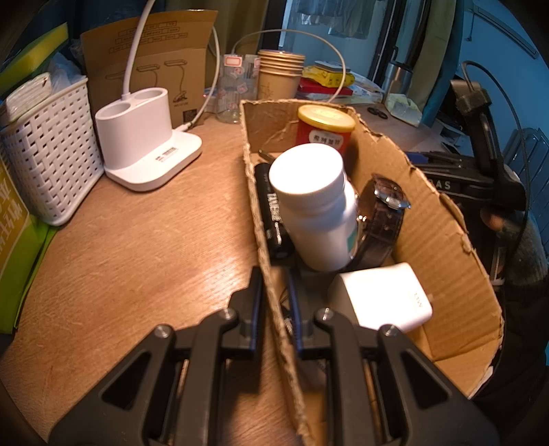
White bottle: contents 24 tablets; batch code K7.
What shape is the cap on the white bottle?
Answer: Round
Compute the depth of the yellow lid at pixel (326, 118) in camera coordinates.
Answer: 171mm
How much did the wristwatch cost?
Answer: I can't tell the watch's price from the photo.
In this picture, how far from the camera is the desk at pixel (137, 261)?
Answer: 130mm
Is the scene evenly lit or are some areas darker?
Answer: Uneven, with darker corners
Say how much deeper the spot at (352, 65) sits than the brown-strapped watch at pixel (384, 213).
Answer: 1496mm
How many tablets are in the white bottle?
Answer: The white bottle contains 24 tablets.
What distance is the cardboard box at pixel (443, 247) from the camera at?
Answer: 111mm
